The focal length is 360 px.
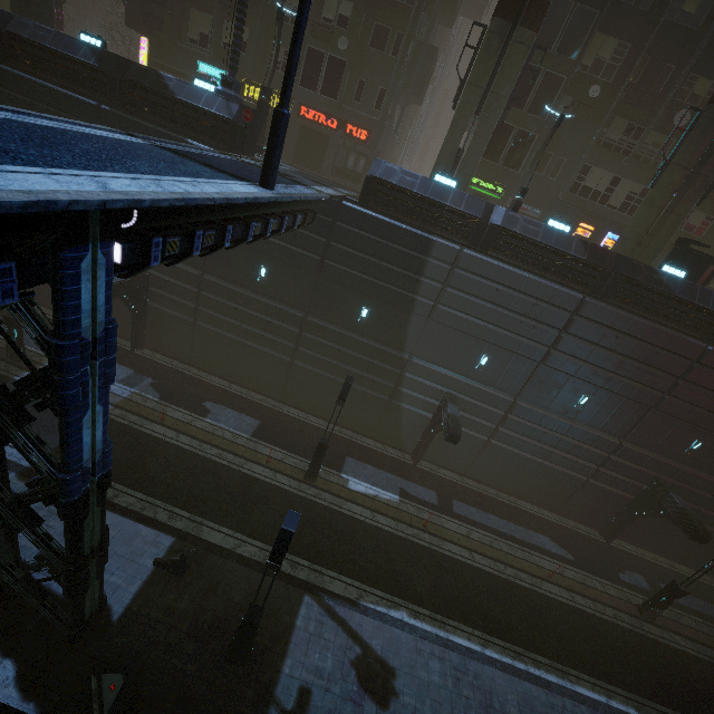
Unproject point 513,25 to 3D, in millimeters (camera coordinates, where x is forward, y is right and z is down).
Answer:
(16438, 7217, -15282)

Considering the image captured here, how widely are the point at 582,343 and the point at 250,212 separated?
52.3 feet

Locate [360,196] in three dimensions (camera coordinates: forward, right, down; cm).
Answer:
(1658, 18, -743)

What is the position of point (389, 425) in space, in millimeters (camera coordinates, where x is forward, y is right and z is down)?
(21094, 1945, 4054)

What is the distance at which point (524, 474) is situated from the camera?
2088cm

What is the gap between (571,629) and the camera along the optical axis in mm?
15250

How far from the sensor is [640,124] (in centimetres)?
2259

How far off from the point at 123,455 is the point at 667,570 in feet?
96.5

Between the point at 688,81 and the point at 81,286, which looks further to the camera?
the point at 688,81

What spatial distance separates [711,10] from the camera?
19.6 metres

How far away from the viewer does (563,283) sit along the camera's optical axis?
1650cm

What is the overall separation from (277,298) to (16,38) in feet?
53.9

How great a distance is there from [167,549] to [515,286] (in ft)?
58.0

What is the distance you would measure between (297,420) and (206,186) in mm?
15368

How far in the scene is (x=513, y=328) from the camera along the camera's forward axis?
17.3 metres

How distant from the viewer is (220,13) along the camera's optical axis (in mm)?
22312

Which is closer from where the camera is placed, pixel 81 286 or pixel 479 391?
pixel 81 286

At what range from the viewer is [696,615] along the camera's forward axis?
18.4m

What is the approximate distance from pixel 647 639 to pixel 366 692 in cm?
1399

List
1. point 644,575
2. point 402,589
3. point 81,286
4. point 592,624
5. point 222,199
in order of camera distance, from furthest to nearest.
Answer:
point 644,575, point 592,624, point 402,589, point 222,199, point 81,286

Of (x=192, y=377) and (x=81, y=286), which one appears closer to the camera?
(x=81, y=286)

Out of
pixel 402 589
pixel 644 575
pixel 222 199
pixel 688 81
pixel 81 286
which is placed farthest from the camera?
pixel 688 81

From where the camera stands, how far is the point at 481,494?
67.9 feet
